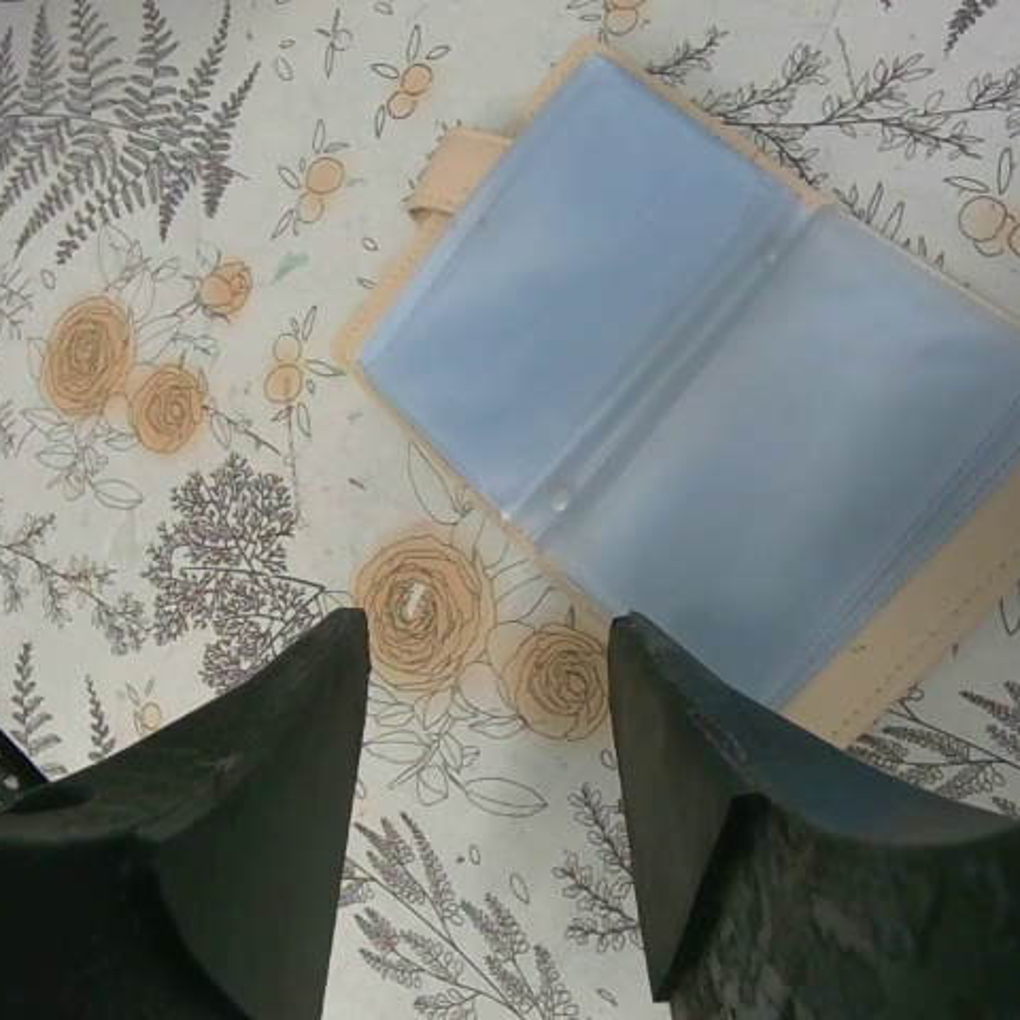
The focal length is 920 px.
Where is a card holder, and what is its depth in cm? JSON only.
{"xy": [785, 451], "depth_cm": 19.4}
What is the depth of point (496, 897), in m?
0.21
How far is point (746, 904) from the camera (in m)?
0.07
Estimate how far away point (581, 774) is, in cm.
20.9
